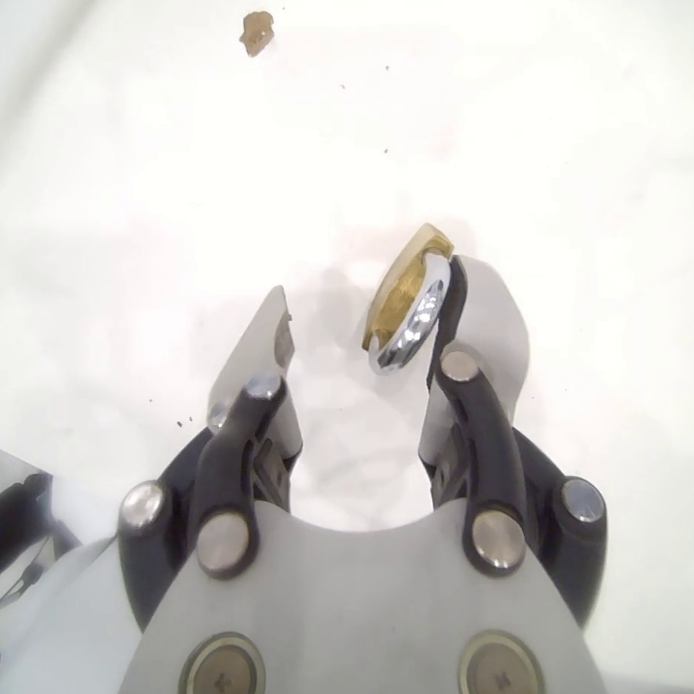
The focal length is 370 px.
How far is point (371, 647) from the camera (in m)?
0.047
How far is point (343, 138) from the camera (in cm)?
13.3
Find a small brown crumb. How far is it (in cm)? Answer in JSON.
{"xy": [257, 34], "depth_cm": 12.4}
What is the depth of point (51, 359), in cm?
16.9
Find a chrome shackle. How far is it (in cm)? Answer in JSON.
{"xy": [417, 333], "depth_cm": 8.3}
